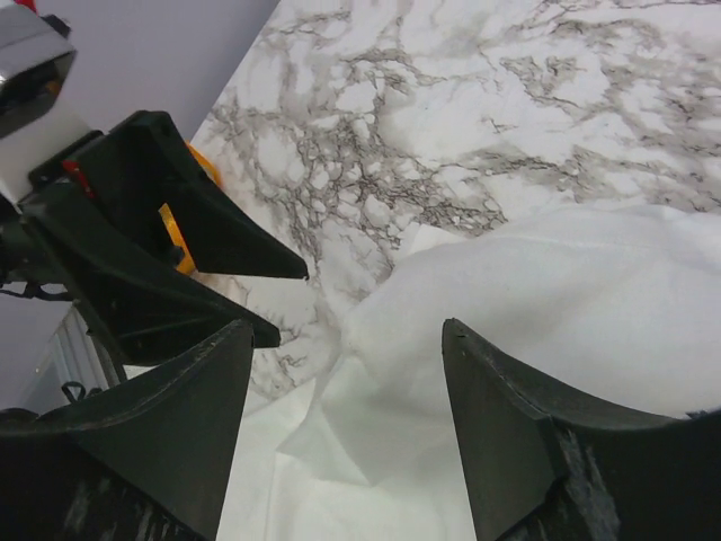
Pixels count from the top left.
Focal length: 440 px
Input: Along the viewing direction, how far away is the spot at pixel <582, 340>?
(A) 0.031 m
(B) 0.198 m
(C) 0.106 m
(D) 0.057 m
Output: B
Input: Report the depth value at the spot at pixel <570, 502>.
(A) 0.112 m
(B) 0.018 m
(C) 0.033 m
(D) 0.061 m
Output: D
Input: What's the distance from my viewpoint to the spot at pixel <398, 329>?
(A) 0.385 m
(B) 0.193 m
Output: B
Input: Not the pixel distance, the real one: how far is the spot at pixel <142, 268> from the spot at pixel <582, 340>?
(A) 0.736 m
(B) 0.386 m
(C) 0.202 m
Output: C
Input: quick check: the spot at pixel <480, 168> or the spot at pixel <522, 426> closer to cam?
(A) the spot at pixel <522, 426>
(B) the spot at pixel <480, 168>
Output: A
